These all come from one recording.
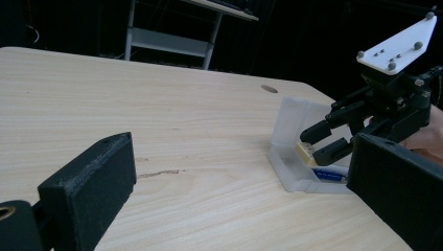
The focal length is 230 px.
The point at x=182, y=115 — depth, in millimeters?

roughly 365 mm

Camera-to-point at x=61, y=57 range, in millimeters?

roughly 422 mm

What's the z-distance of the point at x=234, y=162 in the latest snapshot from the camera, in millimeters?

roughly 302 mm

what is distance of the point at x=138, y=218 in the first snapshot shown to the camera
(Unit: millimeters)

roughly 197 mm

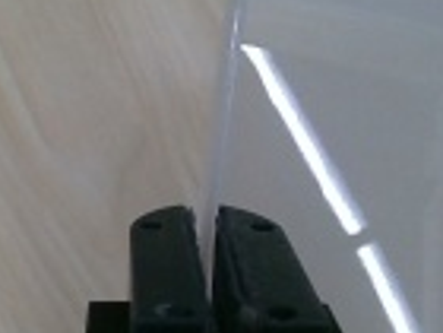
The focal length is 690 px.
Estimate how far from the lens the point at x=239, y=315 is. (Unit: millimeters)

roughly 78 mm

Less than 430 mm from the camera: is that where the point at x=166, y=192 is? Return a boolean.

true

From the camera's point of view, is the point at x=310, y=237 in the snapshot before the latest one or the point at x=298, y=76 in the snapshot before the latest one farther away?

the point at x=298, y=76 in the snapshot before the latest one

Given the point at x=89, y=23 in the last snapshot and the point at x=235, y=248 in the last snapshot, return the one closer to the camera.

the point at x=235, y=248 in the last snapshot

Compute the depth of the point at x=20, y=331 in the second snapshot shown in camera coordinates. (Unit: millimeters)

roughly 150 mm

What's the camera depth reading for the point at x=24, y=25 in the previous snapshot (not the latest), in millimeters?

roughly 1088 mm

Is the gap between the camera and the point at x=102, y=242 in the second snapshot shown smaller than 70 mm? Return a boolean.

false

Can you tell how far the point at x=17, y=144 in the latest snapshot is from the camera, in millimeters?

roughly 169 mm

